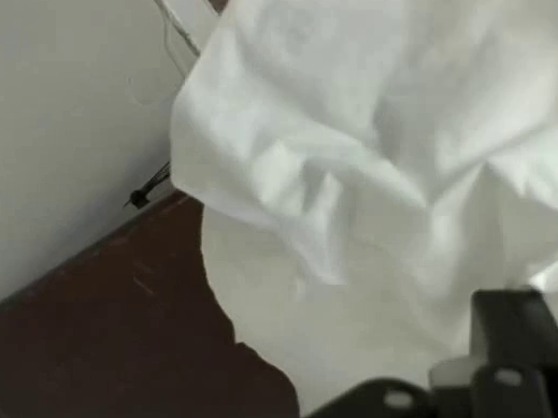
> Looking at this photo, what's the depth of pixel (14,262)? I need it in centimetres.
86.1 centimetres
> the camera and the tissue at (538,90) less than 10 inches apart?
yes
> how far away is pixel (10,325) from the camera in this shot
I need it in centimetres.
44.8 centimetres
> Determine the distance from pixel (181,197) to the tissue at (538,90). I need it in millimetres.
202 millimetres
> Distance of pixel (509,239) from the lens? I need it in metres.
0.164 metres
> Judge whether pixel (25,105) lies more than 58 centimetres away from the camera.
yes
